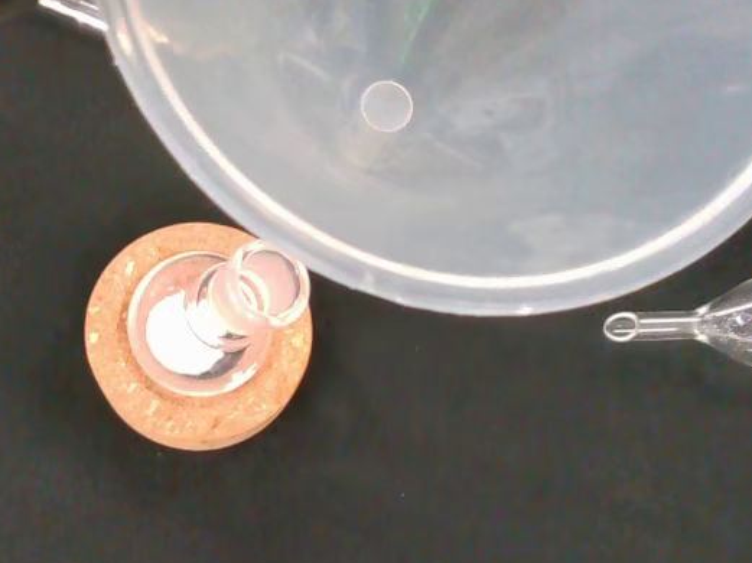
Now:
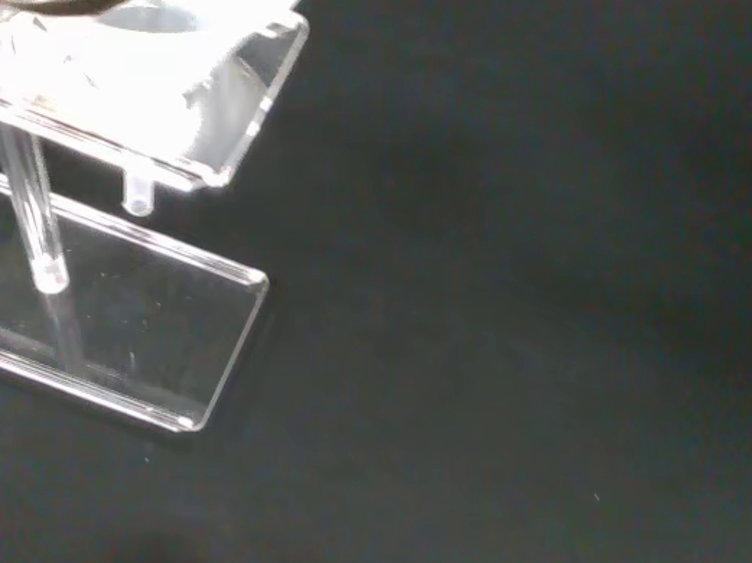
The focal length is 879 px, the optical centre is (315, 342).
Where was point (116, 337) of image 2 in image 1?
out of view
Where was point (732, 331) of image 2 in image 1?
out of view
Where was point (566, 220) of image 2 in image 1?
out of view
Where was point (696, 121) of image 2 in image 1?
out of view
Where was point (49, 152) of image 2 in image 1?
out of view
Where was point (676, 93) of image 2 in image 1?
out of view
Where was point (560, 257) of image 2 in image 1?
out of view
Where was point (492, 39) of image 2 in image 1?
out of view
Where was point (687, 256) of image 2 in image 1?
out of view
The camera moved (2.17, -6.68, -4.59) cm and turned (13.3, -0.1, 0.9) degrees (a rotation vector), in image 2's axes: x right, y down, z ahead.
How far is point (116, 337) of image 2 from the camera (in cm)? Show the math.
Match in image 1: out of view, so can't triangulate
Estimated depth ≈ 43.4 cm
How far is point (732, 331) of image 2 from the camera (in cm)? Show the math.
Match in image 1: out of view, so can't triangulate
Estimated depth ≈ 48.9 cm
